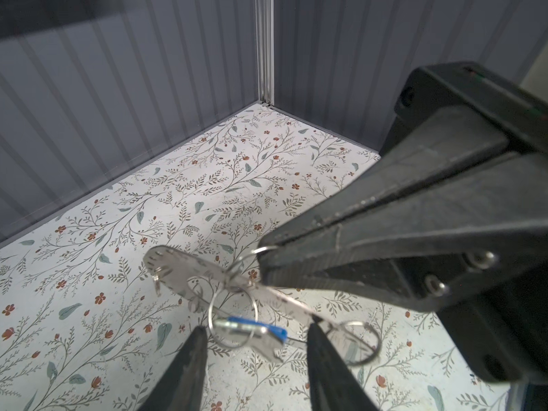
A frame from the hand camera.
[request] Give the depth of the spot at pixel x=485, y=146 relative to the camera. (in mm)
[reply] around 70 mm
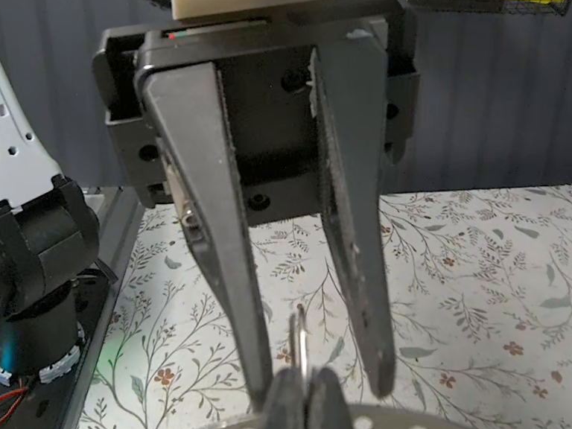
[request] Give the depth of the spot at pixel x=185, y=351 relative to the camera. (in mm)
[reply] around 486 mm
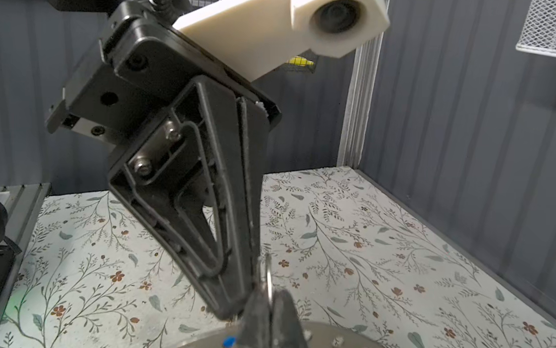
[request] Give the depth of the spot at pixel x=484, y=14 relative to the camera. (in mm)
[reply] around 587 mm
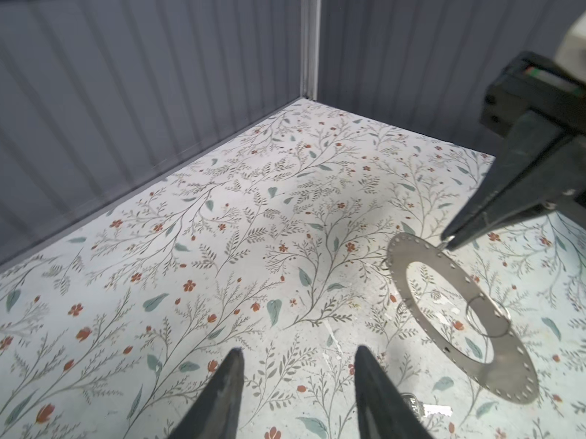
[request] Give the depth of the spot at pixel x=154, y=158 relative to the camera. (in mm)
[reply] around 527 mm
